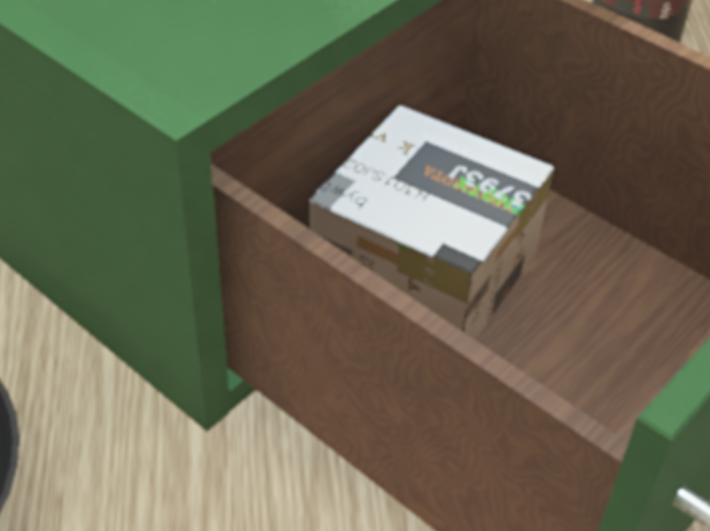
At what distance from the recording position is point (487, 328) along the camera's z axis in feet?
1.837

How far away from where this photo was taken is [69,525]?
1.638 feet

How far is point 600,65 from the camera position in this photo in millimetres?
558

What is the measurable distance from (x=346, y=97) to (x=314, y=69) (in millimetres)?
92

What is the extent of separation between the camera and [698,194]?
56.1 cm

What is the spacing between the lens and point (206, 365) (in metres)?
0.503

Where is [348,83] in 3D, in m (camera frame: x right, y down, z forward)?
(-0.003, -0.085, 0.536)

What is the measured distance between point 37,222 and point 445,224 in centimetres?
19.3

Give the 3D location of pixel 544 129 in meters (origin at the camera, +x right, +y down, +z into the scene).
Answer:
(0.099, -0.071, 0.607)

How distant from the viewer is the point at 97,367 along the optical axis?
559mm

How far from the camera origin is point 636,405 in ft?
1.744

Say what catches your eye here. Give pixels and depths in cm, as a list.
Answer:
- box (437, 216): 52.3 cm

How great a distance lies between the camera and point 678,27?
28.32 inches
